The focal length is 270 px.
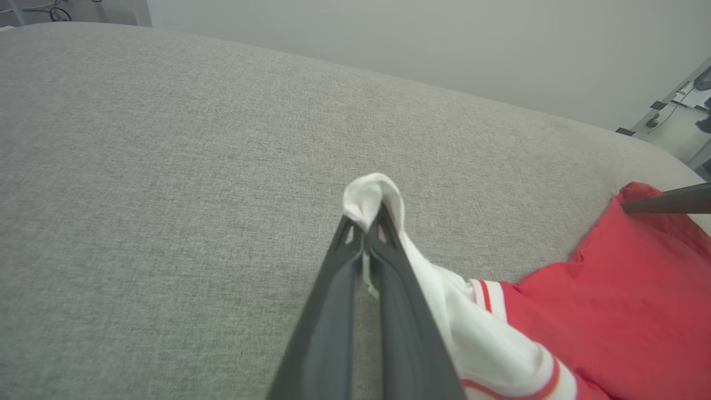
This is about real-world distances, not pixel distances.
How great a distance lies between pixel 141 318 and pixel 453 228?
0.180 meters

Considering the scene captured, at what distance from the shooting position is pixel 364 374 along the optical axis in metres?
0.122

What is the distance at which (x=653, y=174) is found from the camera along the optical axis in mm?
354

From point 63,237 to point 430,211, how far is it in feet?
0.680

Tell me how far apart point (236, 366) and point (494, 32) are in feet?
2.136

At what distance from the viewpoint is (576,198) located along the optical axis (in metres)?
0.250

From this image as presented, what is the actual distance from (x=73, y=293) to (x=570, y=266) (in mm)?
286

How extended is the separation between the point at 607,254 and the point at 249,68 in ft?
1.169

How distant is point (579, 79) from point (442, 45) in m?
0.337

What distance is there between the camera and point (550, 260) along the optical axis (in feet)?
0.626

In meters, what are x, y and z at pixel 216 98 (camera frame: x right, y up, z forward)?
(-0.113, 0.076, 0.220)

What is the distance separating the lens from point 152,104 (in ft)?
0.650

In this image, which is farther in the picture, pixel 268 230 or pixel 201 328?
pixel 268 230

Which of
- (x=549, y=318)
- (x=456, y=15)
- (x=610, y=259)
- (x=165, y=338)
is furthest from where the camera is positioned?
(x=456, y=15)

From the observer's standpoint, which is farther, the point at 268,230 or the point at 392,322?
the point at 268,230

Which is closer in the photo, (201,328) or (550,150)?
(201,328)

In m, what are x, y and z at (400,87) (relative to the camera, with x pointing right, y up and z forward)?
(0.055, 0.126, 0.327)

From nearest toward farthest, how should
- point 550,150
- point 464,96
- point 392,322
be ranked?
point 392,322
point 550,150
point 464,96

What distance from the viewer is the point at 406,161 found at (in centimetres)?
22.1

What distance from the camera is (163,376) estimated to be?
0.344 feet

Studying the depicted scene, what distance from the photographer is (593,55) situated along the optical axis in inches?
21.86

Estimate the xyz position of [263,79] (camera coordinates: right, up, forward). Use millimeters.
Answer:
(-87, 107, 257)

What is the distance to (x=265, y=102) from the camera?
23.1 centimetres
